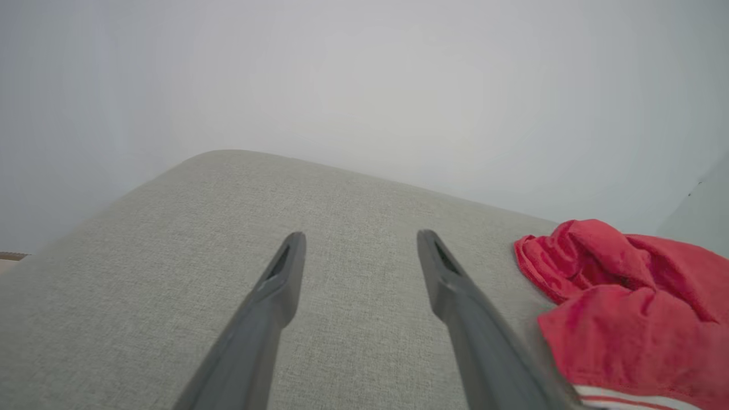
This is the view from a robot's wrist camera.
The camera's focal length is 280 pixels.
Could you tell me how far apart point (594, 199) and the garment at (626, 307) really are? Roughly 545 millimeters.
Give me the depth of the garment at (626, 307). Roughly 204 millimeters.
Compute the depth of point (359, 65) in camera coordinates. Roughly 523 millimeters.
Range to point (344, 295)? Roughly 243 millimeters.
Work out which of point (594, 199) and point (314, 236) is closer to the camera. Point (314, 236).
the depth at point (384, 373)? Roughly 197 millimeters.
